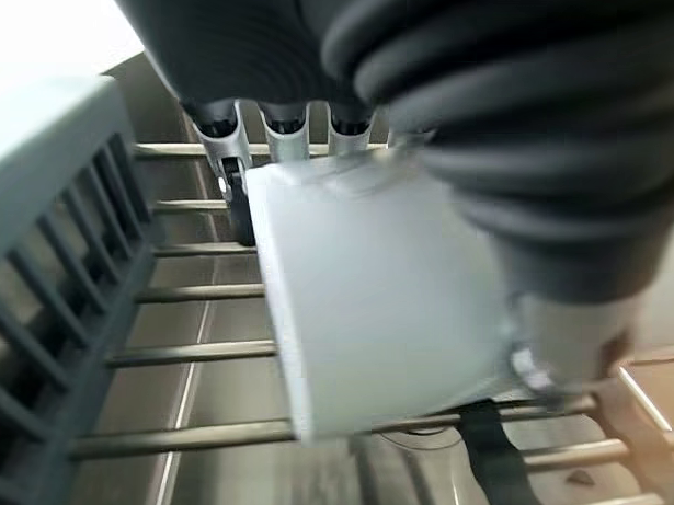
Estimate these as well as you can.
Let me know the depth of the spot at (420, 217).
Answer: 0.084 m
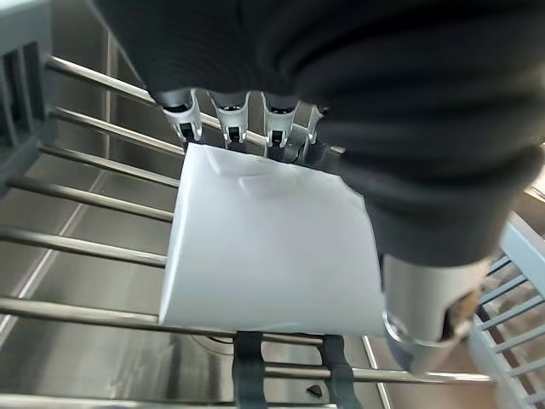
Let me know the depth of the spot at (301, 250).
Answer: 0.106 m
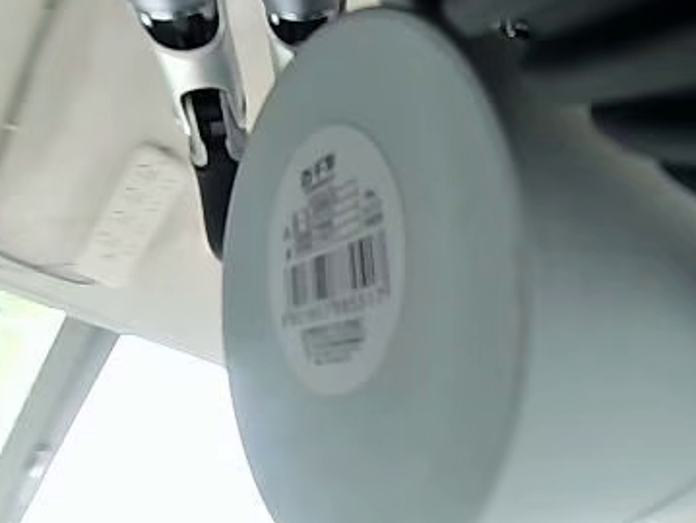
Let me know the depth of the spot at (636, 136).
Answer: 0.061 m
